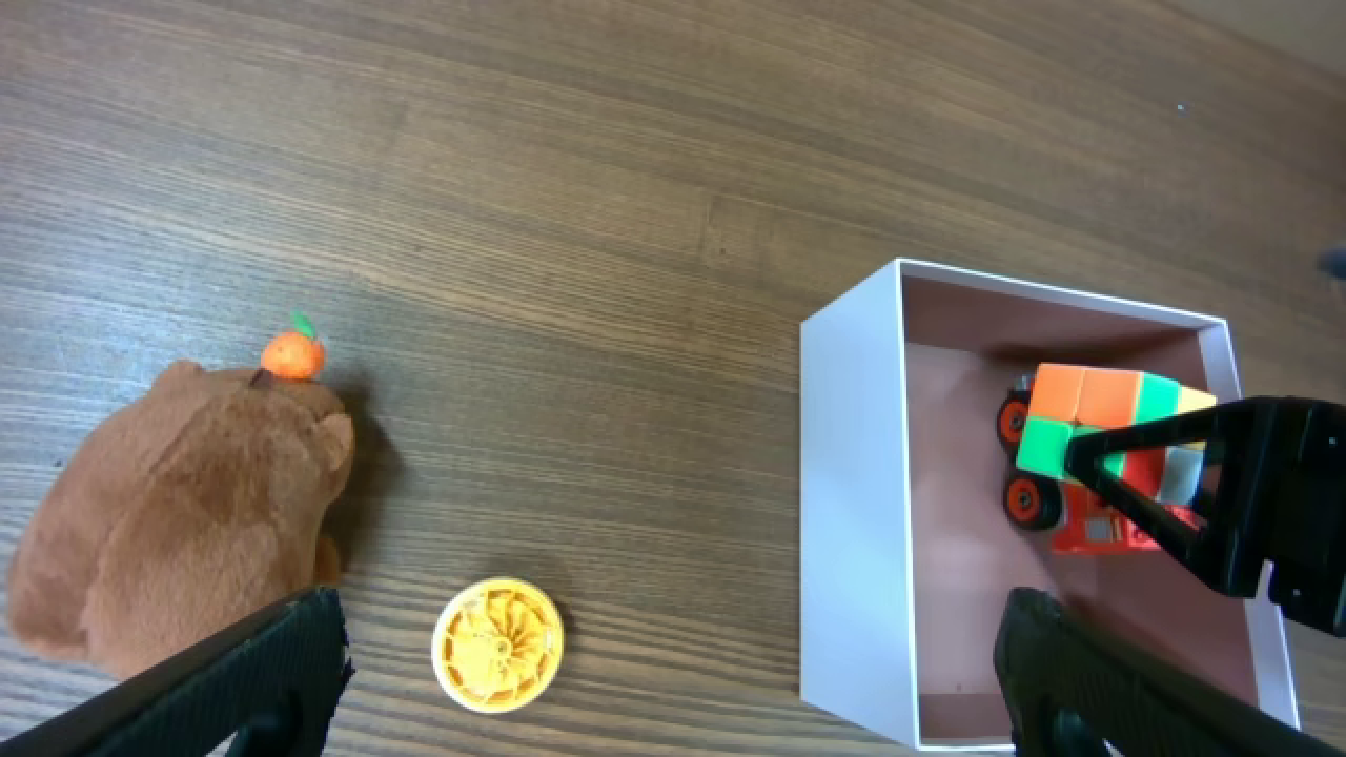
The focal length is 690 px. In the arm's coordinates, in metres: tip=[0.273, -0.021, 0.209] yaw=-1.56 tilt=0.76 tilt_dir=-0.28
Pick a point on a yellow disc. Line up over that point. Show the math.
Yellow disc: at (497, 644)
Spot straight below the gripper: (537, 583)
Gap right in the picture: about -0.016 m
Gap up in the picture: about -0.023 m
Picture right, in the arm's axes = (cos(yaw), sin(yaw)) = (cos(-1.56), sin(-1.56)) = (0.011, -1.000)
Picture up, in the arm's axes = (-sin(yaw), cos(yaw)) = (1.000, 0.011)
Move = gap right * picture right + gap up * picture up = -0.016 * (0.011, -1.000) + (-0.023) * (1.000, 0.011) = (-0.023, 0.016) m
Target = tip + move = (0.273, -0.021) + (-0.023, 0.016) = (0.250, -0.005) m
Distance to move = sqrt((-0.023)^2 + 0.016^2) = 0.028 m
Lined up before moving (within 0.02 m)? 0.028 >= 0.02, so no
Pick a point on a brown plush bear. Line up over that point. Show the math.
Brown plush bear: at (171, 543)
Spot straight below the gripper: (537, 583)
Gap right in the picture: about -0.115 m
Gap up in the picture: about 0.012 m
Picture right, in the arm's axes = (cos(yaw), sin(yaw)) = (cos(-1.56), sin(-1.56)) = (0.011, -1.000)
Picture up, in the arm's axes = (-sin(yaw), cos(yaw)) = (1.000, 0.011)
Move = gap right * picture right + gap up * picture up = -0.115 * (0.011, -1.000) + 0.012 * (1.000, 0.011) = (0.011, 0.115) m
Target = tip + move = (0.273, -0.021) + (0.011, 0.115) = (0.284, 0.094) m
Distance to move = sqrt(0.011^2 + 0.115^2) = 0.116 m
Lined up before moving (within 0.02 m)? 0.116 >= 0.02, so no
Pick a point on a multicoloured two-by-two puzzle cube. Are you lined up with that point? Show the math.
Multicoloured two-by-two puzzle cube: at (1086, 400)
Spot straight below the gripper: (537, 583)
Gap right in the picture: about 0.237 m
Gap up in the picture: about 0.083 m
Picture right, in the arm's axes = (cos(yaw), sin(yaw)) = (cos(-1.56), sin(-1.56)) = (0.011, -1.000)
Picture up, in the arm's axes = (-sin(yaw), cos(yaw)) = (1.000, 0.011)
Move = gap right * picture right + gap up * picture up = 0.237 * (0.011, -1.000) + 0.083 * (1.000, 0.011) = (0.086, -0.236) m
Target = tip + move = (0.273, -0.021) + (0.086, -0.236) = (0.359, -0.257) m
Distance to move = sqrt(0.086^2 + (-0.236)^2) = 0.251 m
Lined up (within 0.02 m)? 0.251 >= 0.02, so no
